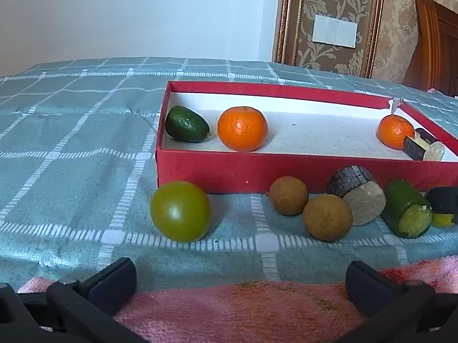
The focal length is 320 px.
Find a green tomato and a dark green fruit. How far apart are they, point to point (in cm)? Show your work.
Green tomato: pixel (179, 207), depth: about 16.6 cm
Dark green fruit: pixel (186, 126), depth: about 27.6 cm
Difference in the image plane: about 6.5 cm
Depth difference = 27.6 - 16.6 = 11.0 cm
Total distance = sqrt(difference in the image plane^2 + depth difference^2) = sqrt(6.5^2 + 11.0^2) = 12.8 cm
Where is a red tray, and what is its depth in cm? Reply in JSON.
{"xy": [319, 130], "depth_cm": 35.1}
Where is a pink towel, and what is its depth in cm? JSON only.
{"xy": [258, 314], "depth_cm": 12.3}
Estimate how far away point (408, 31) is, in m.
1.07
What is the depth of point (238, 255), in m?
0.18
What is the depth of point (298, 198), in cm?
20.4
